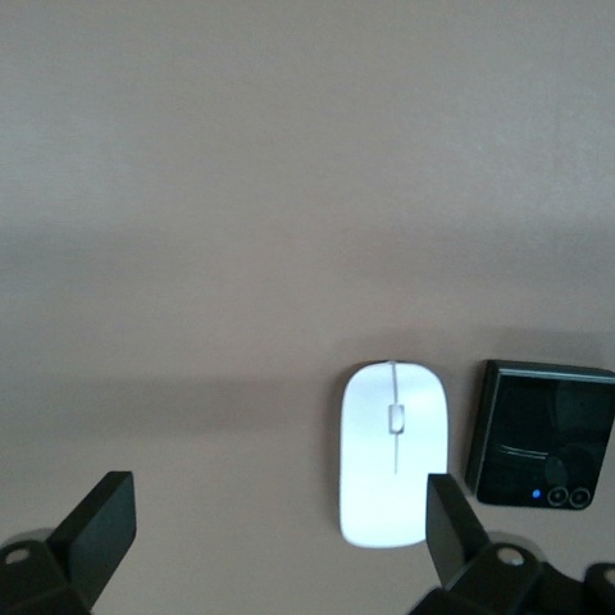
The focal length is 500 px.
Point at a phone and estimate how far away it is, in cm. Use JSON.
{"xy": [543, 433], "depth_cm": 27.6}
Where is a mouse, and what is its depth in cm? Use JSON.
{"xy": [395, 454], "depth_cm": 26.5}
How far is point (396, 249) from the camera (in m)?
0.264
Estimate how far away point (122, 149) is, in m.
0.247
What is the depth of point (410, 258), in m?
0.265
